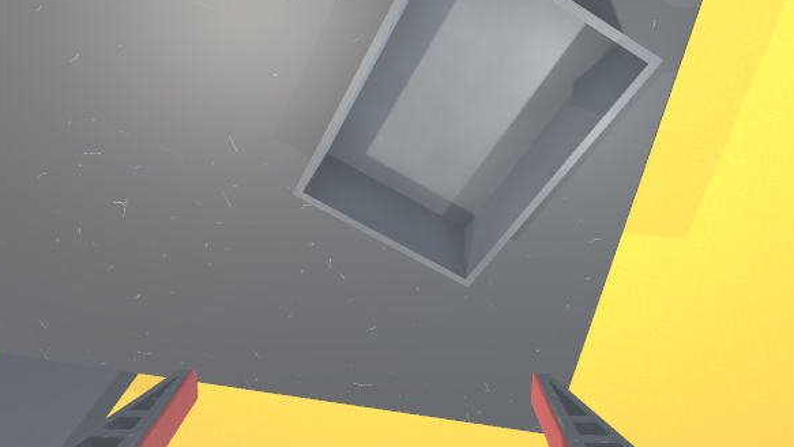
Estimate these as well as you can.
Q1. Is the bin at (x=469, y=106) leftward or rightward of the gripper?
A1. right

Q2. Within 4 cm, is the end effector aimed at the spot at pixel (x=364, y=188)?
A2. yes

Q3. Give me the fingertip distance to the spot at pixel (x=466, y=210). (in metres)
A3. Around 0.275 m, I'd say.

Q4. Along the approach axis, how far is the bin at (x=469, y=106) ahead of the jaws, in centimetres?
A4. I'd say 24.1 cm.

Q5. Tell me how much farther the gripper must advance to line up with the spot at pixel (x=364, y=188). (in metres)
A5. 0.245 m ahead.

